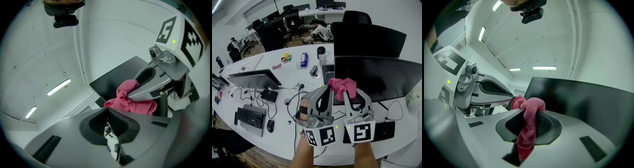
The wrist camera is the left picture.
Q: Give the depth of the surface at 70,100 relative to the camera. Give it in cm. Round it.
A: 249 cm
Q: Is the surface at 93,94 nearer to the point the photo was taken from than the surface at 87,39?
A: no
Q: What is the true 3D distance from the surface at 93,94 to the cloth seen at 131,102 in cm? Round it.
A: 290 cm
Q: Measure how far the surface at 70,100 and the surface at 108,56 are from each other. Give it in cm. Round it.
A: 304 cm
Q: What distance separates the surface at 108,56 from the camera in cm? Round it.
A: 120 cm
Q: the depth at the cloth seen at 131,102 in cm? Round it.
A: 11 cm
